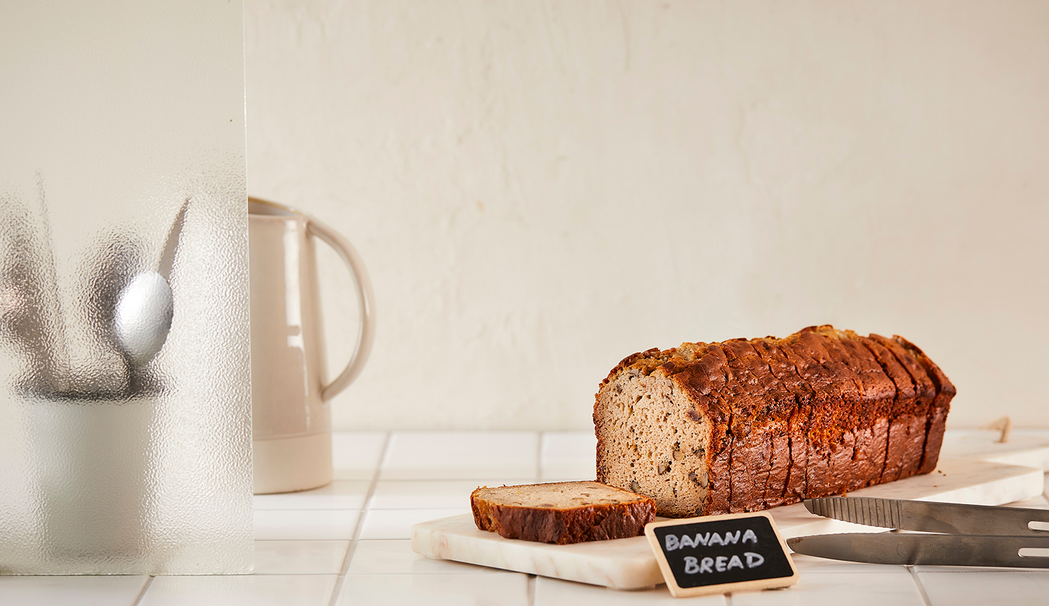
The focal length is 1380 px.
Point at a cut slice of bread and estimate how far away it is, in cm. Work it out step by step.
Pixel: (562, 513)
Edge pixels: (474, 511), (655, 515)
Size in pixels = √((655 − 474)² + (515 − 511)²) = 181 px
Actual size ≈ 10.8 cm
Depth = focal length × actual size / size in pixels = 1380 × 10.8 / 181 = 82.3 cm
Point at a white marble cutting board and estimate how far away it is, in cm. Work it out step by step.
Pixel: (642, 563)
Edge pixels: (416, 553), (1040, 479)
Size in pixels = √((1040 − 416)² + (553 − 479)²) = 628 px
Actual size ≈ 37.9 cm
Depth = focal length × actual size / size in pixels = 1380 × 37.9 / 628 = 83.3 cm
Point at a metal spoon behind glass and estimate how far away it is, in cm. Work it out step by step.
Pixel: (148, 305)
Edge pixels: (131, 370), (188, 200)
Size in pixels = √((188 − 131)² + (370 − 200)²) = 179 px
Actual size ≈ 10.5 cm
Depth = focal length × actual size / size in pixels = 1380 × 10.5 / 179 = 80.9 cm
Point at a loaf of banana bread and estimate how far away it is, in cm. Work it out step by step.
Pixel: (770, 420)
Edge pixels: (597, 437), (949, 402)
Size in pixels = √((949 − 597)² + (437 − 402)²) = 354 px
Actual size ≈ 23.2 cm
Depth = focal length × actual size / size in pixels = 1380 × 23.2 / 354 = 90.4 cm
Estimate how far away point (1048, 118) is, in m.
1.204
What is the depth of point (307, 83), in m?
1.207
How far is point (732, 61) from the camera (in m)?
1.198
